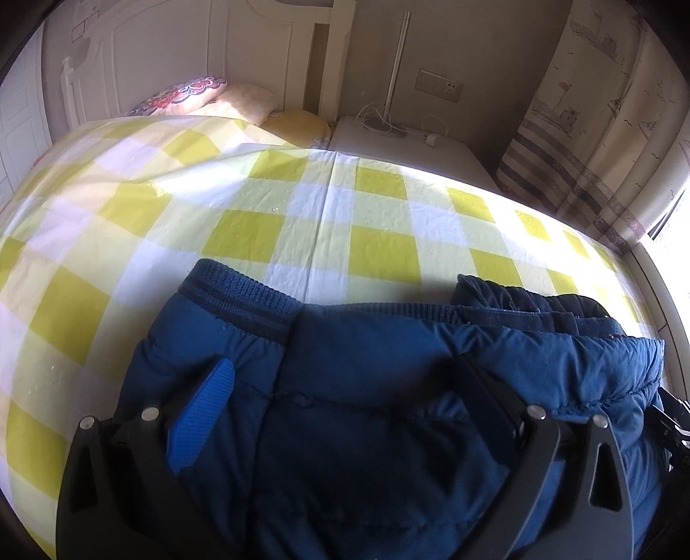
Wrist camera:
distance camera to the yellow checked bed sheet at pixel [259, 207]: 8.8 in.
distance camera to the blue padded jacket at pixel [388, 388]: 4.2 in.
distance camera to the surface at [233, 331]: 4.6 in.
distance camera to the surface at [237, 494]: 3.2 in.
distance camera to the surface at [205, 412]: 3.1 in.
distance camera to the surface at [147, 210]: 7.0 in.
